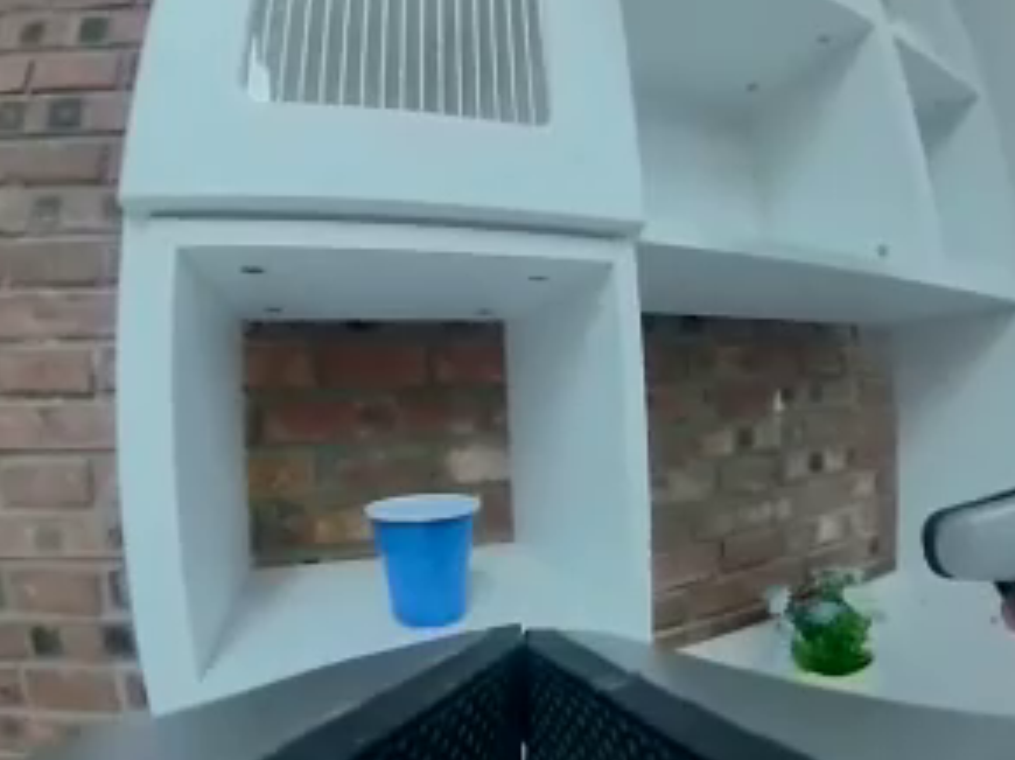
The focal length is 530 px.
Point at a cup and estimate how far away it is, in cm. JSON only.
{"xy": [425, 551], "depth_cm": 31.8}
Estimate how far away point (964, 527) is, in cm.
14.8
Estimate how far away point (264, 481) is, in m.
0.532
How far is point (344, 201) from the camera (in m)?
0.265
